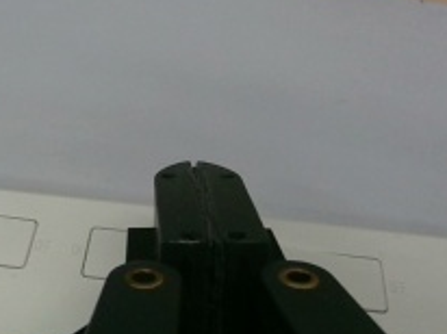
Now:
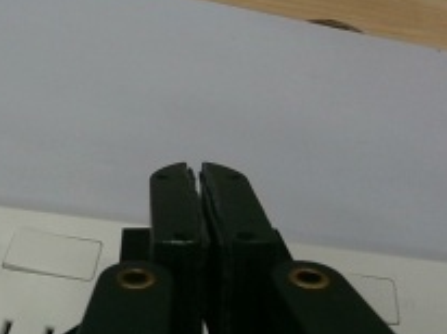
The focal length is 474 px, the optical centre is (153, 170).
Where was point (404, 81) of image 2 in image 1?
[385, 34]
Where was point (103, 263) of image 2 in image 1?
[41, 248]
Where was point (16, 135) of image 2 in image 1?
out of view
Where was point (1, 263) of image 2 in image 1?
out of view
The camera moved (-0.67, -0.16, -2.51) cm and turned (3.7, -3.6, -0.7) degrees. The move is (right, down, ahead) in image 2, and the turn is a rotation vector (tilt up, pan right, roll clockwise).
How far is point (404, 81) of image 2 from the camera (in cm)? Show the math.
Same point in image 1: (385, 34)
Lens distortion: small
With the camera's turn undone = (385, 34) rotated by (-3.7, 3.6, 0.7) degrees = (420, 66)
Parallax in x = 420 - 404 = 16 px
Pixels from centre = 420 - 153 = 267 px
Depth = (focal length * move right - pixels from centre * move ahead) / parallax = (474 * (-0.67) - 267 * (-2.51)) / 16 = (-317.58 - (-670.17)) / 16 = 352.59 / 16 = 22.0 cm
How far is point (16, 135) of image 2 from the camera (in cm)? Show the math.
Same point in image 1: out of view, so can't triangulate
Depth by eye ≈ 21.5 cm
